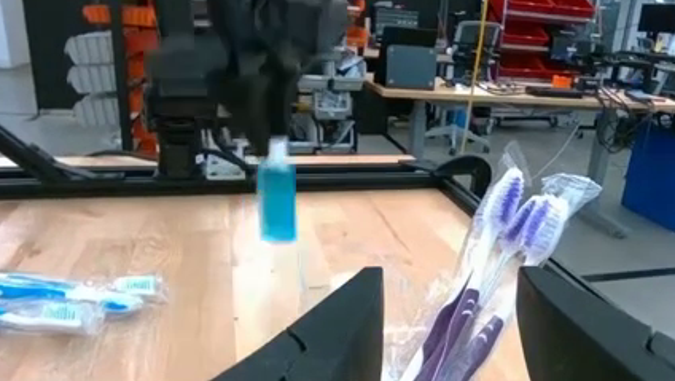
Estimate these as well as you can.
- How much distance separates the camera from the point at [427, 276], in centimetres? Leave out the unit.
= 51.0
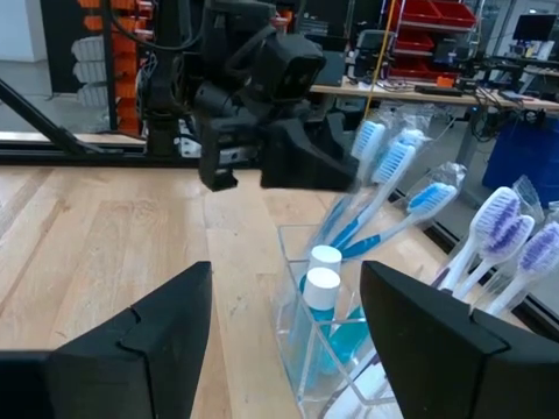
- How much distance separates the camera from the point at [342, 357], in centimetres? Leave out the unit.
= 26.8
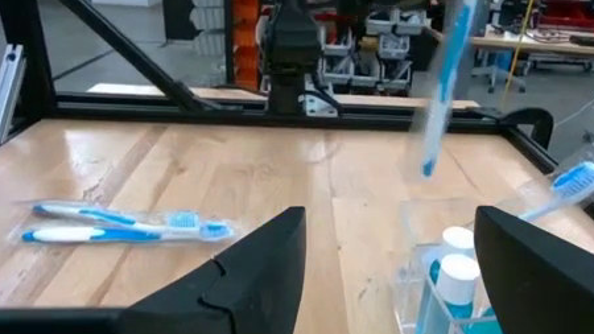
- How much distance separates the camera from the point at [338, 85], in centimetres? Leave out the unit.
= 222.0
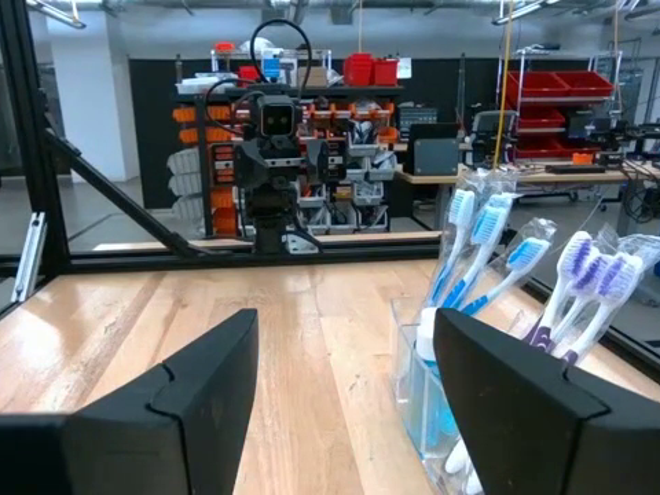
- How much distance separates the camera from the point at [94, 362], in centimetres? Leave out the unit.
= 45.6
